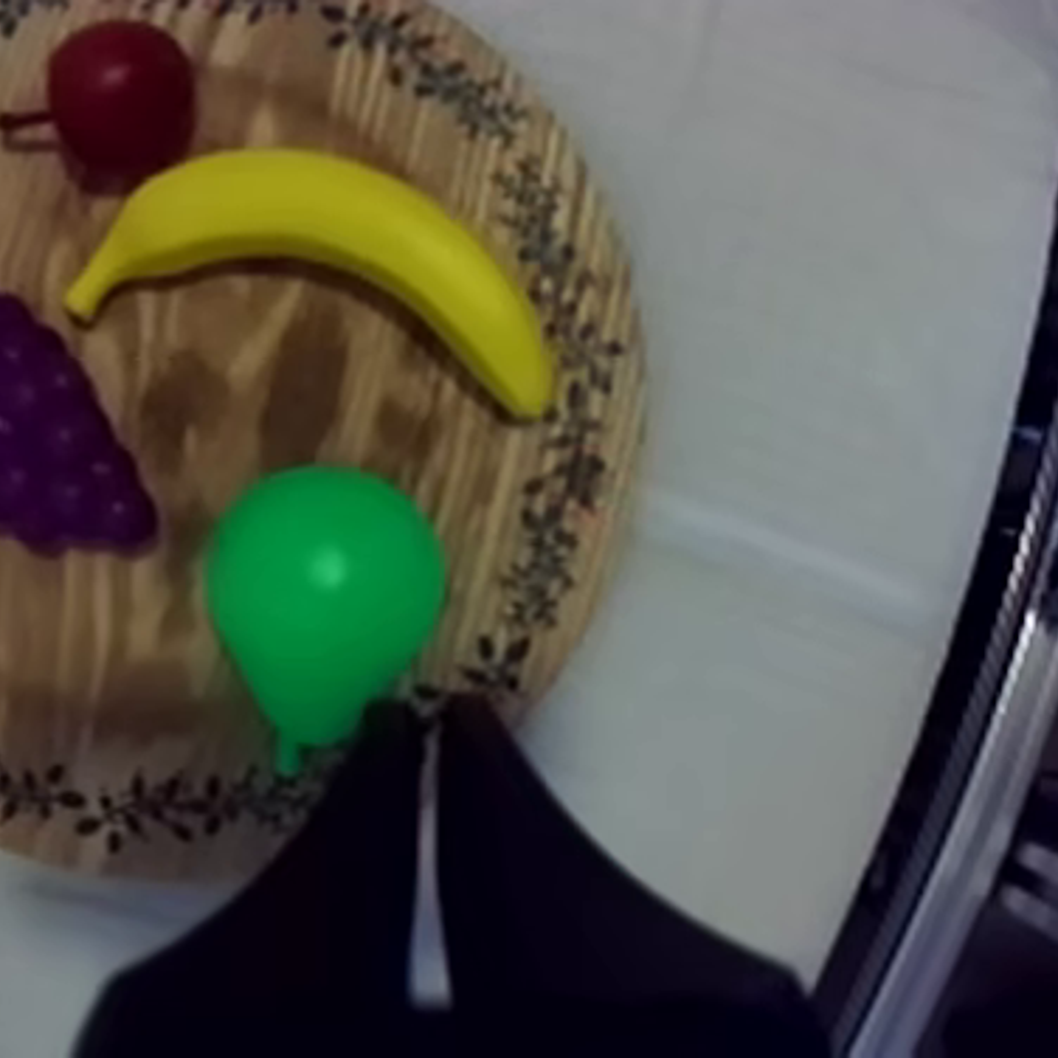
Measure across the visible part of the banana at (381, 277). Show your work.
True size: about 14.1 cm
Edges: (115, 217), (535, 312)
Apparent size = sqrt((535 - 115)^2 + (312 - 217)^2) = 431 px
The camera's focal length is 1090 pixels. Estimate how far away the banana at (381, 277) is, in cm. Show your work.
Distance from the camera = focal length * true size / apparent size = 1090 * 14.1 / 431 = 35.7 cm
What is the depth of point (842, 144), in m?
0.365
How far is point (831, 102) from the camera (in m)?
0.365
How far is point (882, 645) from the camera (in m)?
0.366
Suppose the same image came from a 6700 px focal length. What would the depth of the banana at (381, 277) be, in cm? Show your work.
Distance from the camera = focal length * true size / apparent size = 6700 * 14.1 / 431 = 219.2 cm
